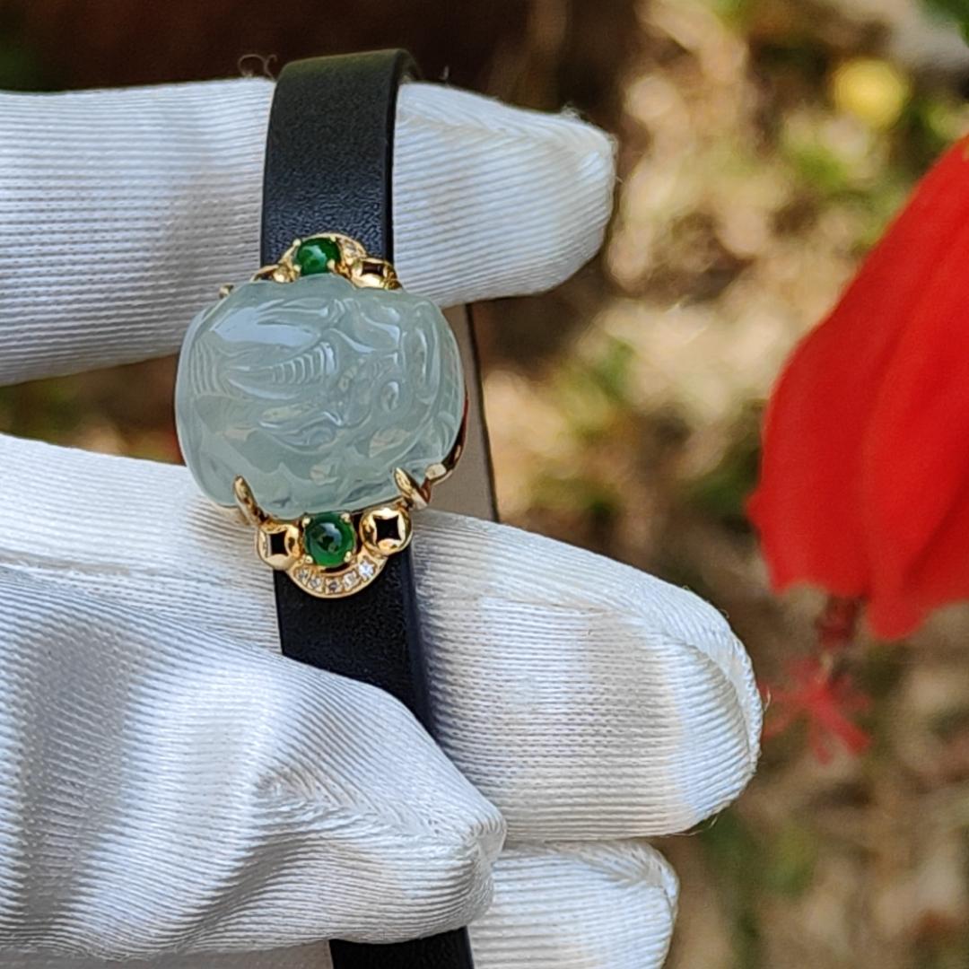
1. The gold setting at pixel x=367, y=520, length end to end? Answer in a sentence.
The longest side of the gold setting at pixel x=367, y=520 is approximately 2.6 cm.
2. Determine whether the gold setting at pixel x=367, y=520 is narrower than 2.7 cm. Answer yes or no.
yes
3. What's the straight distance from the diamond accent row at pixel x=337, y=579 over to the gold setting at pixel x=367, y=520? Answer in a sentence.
A straight line from the diamond accent row at pixel x=337, y=579 to the gold setting at pixel x=367, y=520 would be 0.5 cm long.
